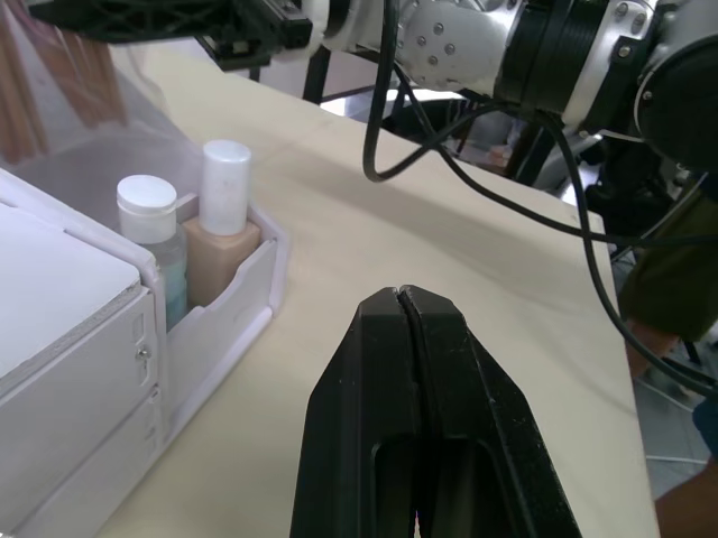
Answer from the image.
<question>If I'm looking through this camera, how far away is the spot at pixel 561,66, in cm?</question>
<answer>It's about 22 cm away.</answer>
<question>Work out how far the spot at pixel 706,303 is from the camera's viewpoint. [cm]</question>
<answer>That's 88 cm.</answer>
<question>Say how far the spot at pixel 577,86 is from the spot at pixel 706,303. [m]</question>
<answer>About 0.90 m.</answer>
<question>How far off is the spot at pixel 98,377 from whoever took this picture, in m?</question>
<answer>0.13 m, roughly.</answer>
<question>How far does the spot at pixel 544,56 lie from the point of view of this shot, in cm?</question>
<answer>Somewhere near 22 cm.</answer>
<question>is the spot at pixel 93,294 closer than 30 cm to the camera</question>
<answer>Yes.</answer>
